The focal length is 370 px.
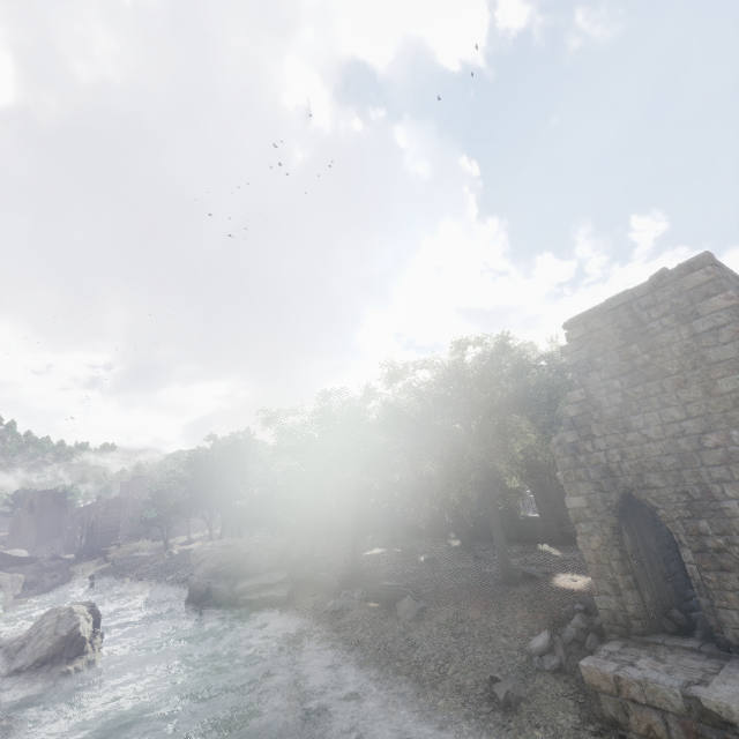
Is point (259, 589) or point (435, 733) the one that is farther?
point (259, 589)

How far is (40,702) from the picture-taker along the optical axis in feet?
48.9

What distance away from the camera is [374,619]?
1725 centimetres

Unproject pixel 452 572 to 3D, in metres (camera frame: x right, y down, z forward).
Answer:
(4.65, 11.42, 20.83)

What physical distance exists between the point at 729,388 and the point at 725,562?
14.2ft

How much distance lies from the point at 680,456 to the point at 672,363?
2.58 meters

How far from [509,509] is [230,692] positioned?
2248 centimetres

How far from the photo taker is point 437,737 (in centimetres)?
1000

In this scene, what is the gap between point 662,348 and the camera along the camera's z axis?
34.9 ft

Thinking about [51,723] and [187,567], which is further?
[187,567]

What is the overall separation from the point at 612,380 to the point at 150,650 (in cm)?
2635

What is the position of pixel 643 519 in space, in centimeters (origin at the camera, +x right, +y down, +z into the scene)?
(884, 482, 1191)

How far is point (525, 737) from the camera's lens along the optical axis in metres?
9.36

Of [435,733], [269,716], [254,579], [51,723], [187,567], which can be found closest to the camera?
[435,733]

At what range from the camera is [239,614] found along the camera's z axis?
22.2 metres

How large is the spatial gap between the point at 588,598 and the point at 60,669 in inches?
852

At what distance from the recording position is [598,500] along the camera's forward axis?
11.8m

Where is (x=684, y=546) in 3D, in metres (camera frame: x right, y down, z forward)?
(8.41, 4.74, 9.88)

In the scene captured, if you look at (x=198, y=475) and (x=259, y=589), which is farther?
(x=198, y=475)

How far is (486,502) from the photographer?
60.1 feet

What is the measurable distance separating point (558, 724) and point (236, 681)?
41.3ft

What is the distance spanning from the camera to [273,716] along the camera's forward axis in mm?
12562

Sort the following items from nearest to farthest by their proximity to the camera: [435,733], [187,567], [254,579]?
[435,733] < [254,579] < [187,567]
